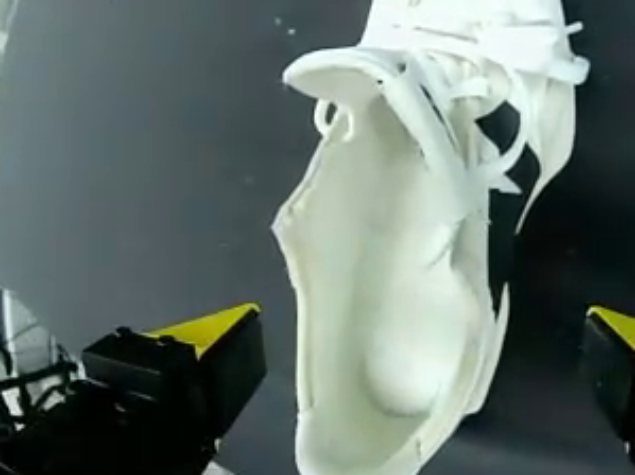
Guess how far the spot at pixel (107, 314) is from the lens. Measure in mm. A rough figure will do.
394 millimetres, roughly.
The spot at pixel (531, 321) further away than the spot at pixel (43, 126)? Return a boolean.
false
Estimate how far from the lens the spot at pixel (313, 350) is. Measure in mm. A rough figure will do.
Roughly 191 millimetres.
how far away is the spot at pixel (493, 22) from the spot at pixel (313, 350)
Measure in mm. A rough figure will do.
The distance is about 156 millimetres.
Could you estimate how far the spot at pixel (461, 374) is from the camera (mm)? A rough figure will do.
Estimated at 166 millimetres.
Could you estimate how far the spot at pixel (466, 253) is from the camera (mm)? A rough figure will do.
The camera is 142 millimetres from the spot at pixel (466, 253).
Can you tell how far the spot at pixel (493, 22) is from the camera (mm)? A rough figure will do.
153 millimetres.
